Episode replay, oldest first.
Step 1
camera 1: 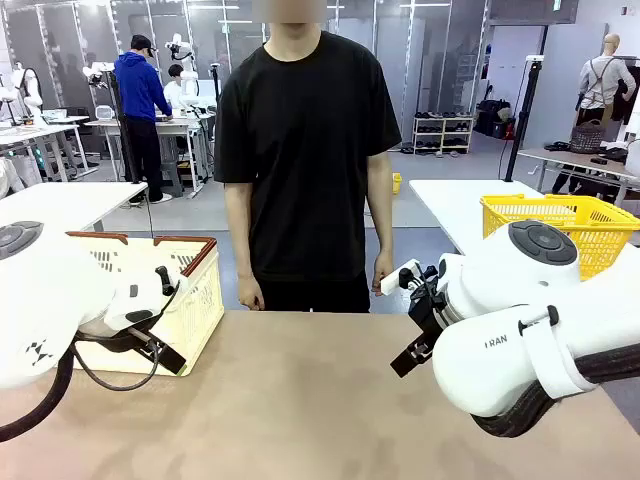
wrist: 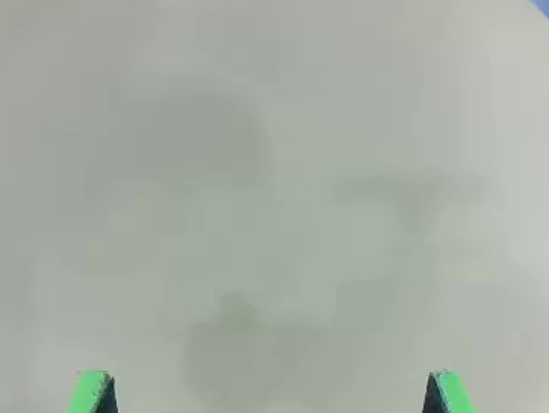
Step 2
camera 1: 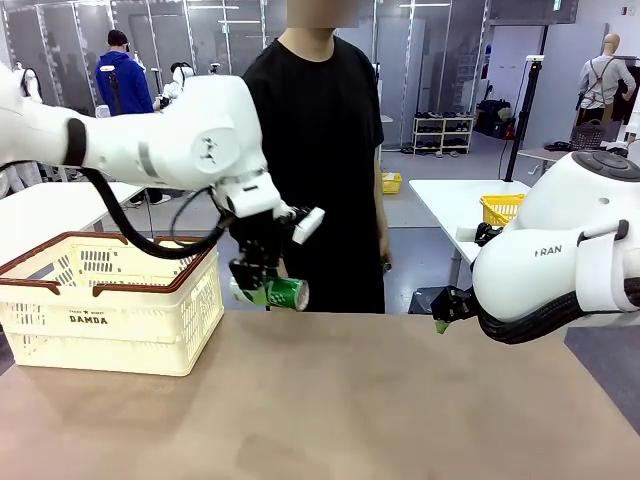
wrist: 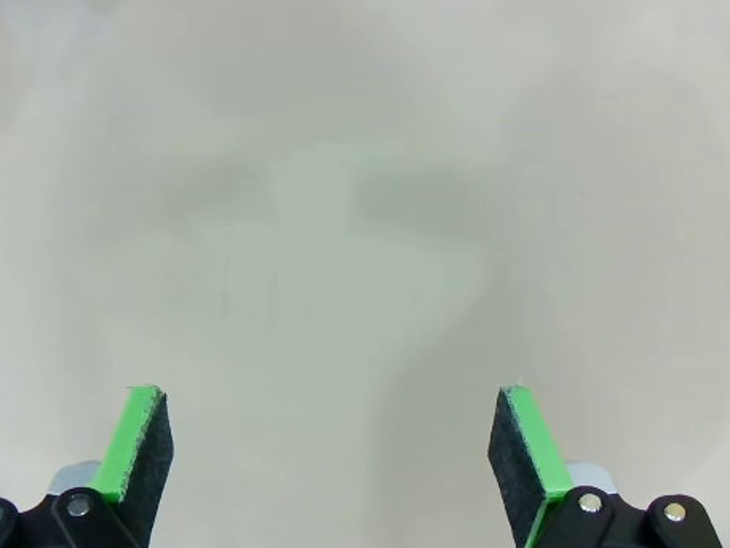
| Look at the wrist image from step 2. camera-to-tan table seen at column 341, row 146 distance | 321 millimetres. |
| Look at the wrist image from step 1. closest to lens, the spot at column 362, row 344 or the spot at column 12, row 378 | The spot at column 12, row 378. |
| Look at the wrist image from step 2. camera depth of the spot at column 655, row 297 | 316 millimetres. |
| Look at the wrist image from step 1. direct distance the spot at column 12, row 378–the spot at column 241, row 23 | 215 millimetres. |
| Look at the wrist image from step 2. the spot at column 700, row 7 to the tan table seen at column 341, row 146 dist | 263 millimetres. |
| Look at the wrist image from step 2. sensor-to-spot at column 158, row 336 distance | 323 millimetres. |
